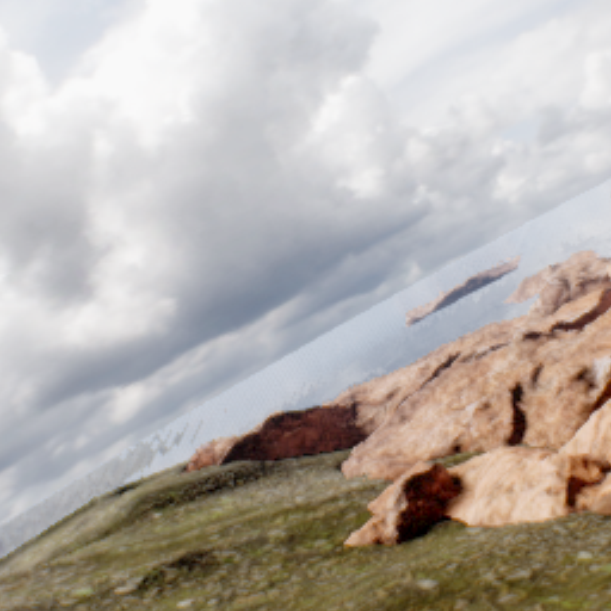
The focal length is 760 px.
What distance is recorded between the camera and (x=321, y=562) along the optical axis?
4771cm

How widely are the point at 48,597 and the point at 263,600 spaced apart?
47.1 ft

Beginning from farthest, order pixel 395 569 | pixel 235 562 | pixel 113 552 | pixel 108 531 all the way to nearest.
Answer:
1. pixel 108 531
2. pixel 113 552
3. pixel 235 562
4. pixel 395 569

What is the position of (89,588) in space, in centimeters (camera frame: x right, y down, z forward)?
(-1270, 1678, 4872)

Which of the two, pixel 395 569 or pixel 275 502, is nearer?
pixel 395 569

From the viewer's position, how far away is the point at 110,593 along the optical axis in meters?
47.1

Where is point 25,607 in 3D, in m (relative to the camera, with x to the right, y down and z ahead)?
(-15.18, 16.41, 44.99)

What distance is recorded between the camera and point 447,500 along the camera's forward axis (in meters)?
55.6

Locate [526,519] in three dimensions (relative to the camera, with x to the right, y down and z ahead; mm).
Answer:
(12866, 12155, 44419)

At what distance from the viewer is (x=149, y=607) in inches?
1704

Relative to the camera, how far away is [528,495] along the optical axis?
46.0 m

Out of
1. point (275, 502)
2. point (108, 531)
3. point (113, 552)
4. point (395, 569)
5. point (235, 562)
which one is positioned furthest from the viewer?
point (108, 531)

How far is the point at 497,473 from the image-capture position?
51.7m

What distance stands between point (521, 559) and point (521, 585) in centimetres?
332

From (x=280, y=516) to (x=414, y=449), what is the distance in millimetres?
18676

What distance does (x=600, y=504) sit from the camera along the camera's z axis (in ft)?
137

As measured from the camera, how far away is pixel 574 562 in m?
34.0

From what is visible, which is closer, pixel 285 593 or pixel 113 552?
pixel 285 593

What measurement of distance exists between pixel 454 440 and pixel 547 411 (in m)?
9.43

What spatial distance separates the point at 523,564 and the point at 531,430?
1388 inches

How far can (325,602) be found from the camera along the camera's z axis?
36982 millimetres

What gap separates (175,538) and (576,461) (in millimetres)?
34847
